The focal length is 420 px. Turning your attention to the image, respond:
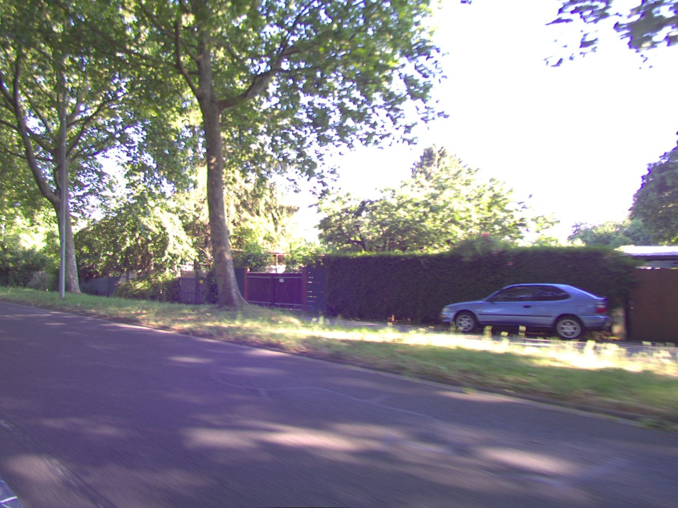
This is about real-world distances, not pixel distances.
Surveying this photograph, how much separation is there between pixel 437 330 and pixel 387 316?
3.08m

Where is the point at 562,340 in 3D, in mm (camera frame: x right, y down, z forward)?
(5417, 2052, 10731)

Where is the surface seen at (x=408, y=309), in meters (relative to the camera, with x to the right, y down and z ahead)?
(2.44, 1.90, 15.17)

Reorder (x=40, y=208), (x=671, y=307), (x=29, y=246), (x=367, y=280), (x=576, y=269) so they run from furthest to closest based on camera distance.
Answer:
1. (x=29, y=246)
2. (x=40, y=208)
3. (x=367, y=280)
4. (x=576, y=269)
5. (x=671, y=307)

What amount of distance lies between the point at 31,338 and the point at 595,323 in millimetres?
12380

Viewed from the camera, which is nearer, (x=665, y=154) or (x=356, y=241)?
(x=356, y=241)

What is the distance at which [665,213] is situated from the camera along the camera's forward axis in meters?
27.7

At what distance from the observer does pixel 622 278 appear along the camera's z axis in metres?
11.5

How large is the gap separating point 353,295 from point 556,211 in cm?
884

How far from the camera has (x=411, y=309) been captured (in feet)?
49.3

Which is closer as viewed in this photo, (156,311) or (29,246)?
(156,311)

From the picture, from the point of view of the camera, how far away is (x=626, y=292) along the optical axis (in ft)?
37.7

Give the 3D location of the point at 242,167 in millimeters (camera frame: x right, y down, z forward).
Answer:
(-3796, -3297, 16304)

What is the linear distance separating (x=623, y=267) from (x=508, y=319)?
130 inches

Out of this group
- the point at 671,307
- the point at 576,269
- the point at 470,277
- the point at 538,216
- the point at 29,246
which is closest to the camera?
the point at 671,307

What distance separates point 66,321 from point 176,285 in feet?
44.3

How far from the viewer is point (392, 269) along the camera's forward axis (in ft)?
50.8

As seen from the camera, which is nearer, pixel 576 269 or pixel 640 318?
pixel 640 318

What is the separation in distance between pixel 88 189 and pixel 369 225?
49.9 feet

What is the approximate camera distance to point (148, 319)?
1003 centimetres

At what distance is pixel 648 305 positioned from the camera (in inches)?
445

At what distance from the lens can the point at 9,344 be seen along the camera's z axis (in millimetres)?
7466

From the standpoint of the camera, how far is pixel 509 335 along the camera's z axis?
1156cm
